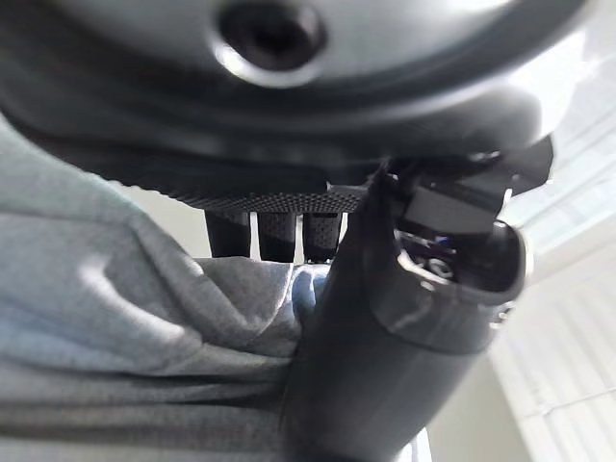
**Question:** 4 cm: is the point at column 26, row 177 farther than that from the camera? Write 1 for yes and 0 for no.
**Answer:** 1

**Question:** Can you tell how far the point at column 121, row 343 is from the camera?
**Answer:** Approximately 10.1 cm.

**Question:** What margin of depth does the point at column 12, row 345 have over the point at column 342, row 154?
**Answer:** Around 3.7 cm, I think.

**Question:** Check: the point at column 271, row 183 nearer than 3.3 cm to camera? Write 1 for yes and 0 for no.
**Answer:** 0

